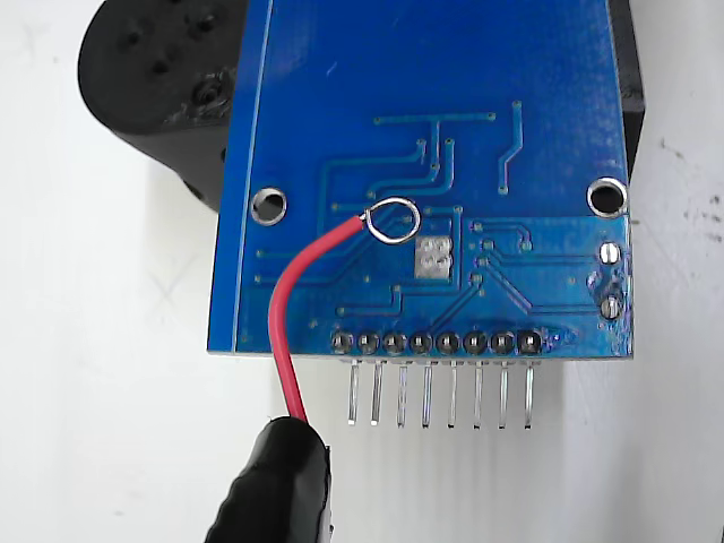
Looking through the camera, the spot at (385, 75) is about 17 cm away.
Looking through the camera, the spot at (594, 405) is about 21 cm away.
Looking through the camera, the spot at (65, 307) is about 26 cm away.
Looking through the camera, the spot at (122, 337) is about 25 cm away.
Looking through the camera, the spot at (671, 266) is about 22 cm away.
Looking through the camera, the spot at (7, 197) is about 28 cm away.
